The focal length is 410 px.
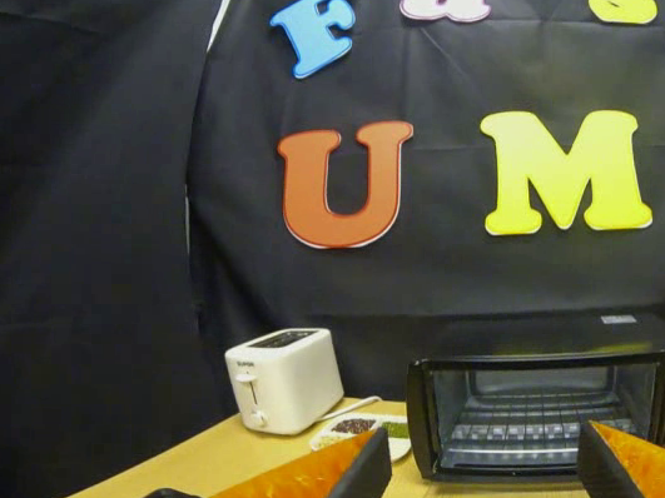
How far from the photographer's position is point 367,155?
82.6 centimetres

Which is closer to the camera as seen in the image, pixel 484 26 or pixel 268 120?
pixel 484 26

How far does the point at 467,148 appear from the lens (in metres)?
0.74

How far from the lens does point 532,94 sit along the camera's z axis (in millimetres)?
697

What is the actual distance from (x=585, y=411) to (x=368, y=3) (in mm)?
1114

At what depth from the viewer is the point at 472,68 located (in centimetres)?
75.4

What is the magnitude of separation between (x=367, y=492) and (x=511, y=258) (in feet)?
2.15

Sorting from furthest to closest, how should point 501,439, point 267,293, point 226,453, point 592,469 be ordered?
point 267,293 > point 226,453 > point 501,439 > point 592,469

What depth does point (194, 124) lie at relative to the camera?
0.93m

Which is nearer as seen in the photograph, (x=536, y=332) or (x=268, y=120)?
(x=536, y=332)

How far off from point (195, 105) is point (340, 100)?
37.4cm

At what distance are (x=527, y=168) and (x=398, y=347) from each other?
0.47 metres

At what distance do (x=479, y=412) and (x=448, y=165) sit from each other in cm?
52.3

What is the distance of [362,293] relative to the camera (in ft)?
2.60

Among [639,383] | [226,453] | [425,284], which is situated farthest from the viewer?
[425,284]

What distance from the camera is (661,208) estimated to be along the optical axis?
55.3 centimetres

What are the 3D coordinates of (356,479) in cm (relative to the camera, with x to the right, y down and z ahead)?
(0.0, 8.0, 10.7)

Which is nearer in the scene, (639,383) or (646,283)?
(639,383)

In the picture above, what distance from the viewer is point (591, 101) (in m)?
0.64

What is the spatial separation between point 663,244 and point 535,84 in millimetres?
461

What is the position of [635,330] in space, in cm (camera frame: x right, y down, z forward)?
(35.2, 11.5, 36.6)

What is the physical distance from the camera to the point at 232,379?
594mm

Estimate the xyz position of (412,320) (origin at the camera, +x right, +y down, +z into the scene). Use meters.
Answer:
(0.150, 0.157, 0.747)
